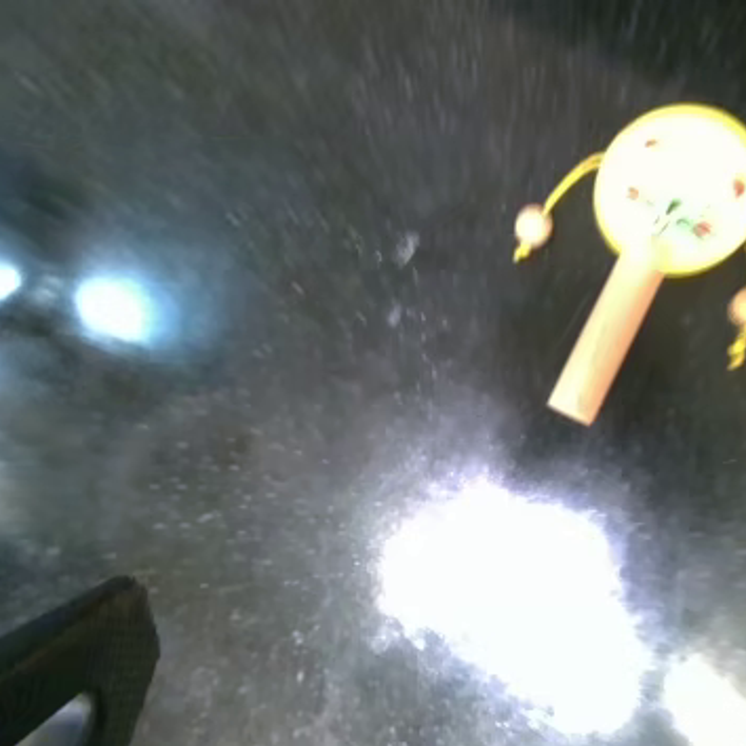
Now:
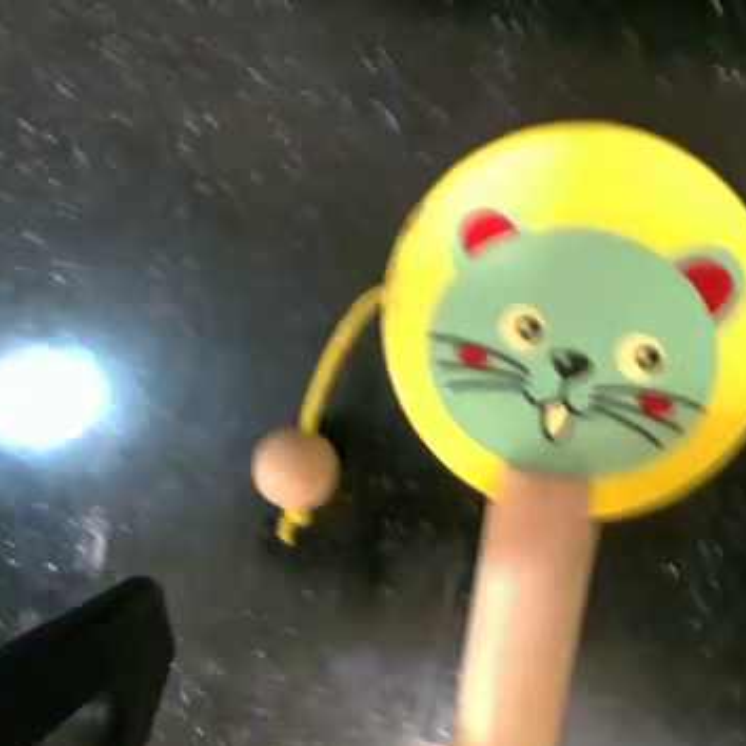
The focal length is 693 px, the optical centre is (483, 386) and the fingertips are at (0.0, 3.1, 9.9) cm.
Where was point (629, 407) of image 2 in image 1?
[692, 227]
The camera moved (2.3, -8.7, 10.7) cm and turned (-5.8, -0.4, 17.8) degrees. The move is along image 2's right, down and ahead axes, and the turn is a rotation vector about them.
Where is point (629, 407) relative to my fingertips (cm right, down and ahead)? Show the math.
In image 1: (692, 227)
Lens distortion: small
Without the rotation = (692, 227) rotated by (5.8, 0.4, -17.8) degrees = (633, 92)
Parallax in y = 92 - 407 = -315 px
Pixels from centre = 92 - 386 = -294 px
Depth = (focal length * move down - pixels from centre * move ahead) / parallax = (693 * (-8.7) - (-294) * 10.7) / (-315) = (-6029.1 - (-3145.8)) / (-315) = -2883.3 / (-315) = 9.2 cm
Right of the camera = (x - centre x) * depth / focal length = (629 - 483) * 9.2 / 693 = 1.9 cm
Down from the camera = (y - centre y) * depth / focal length = (407 - 386) * 9.2 / 693 = 0.3 cm
Offset = (right, down, depth) - fingertips = (1.9, 0.3, 9.2) - (0.0, 3.1, 9.9) = (1.9, -2.8, -0.7) cm
Between the fingers? no
